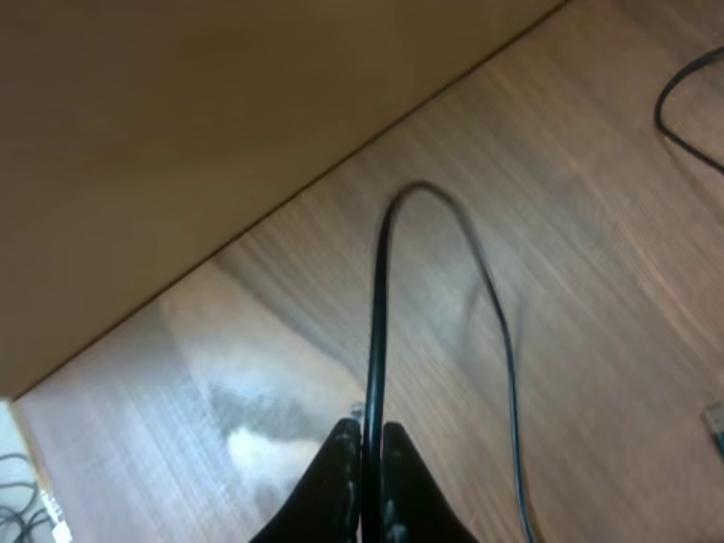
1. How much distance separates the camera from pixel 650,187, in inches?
Pixel 650,187 sits about 11.2in away.
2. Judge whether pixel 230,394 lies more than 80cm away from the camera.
no
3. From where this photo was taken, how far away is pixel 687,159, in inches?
Roughly 11.1in from the viewpoint.
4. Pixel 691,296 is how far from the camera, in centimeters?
It's roughly 26.9cm from the lens.
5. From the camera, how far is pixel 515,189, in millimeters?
I'd say 307mm.
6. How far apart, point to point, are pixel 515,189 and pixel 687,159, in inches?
About 3.9in, straight-line.
